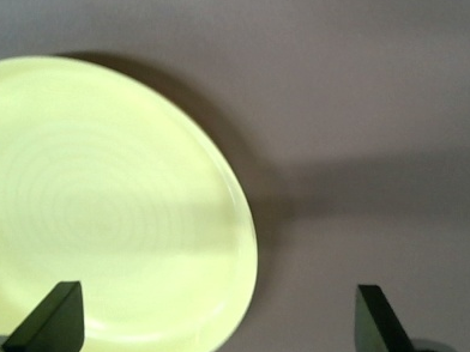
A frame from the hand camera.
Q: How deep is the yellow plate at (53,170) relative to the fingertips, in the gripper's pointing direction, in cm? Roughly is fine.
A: About 7 cm, forward only.
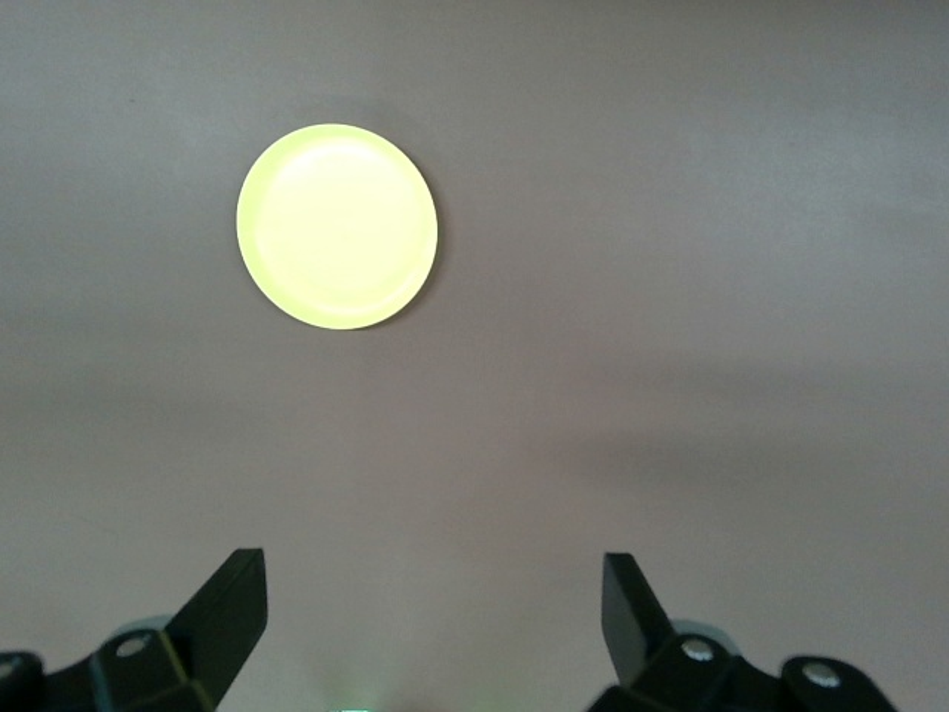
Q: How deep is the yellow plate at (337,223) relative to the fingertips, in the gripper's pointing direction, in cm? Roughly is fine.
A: About 39 cm, forward only.
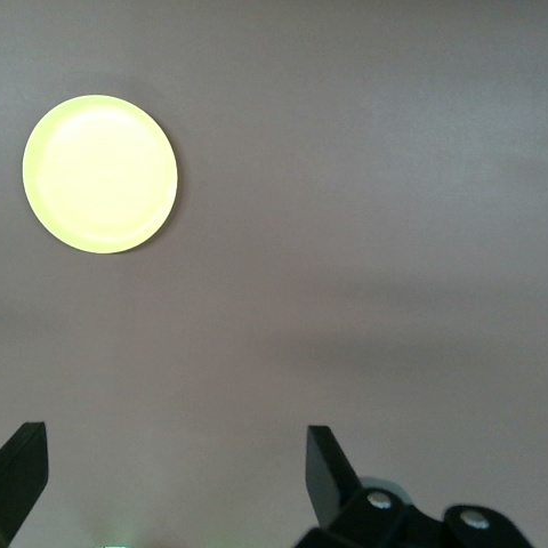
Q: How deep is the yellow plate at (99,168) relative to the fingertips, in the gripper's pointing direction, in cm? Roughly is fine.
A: About 39 cm, forward only.
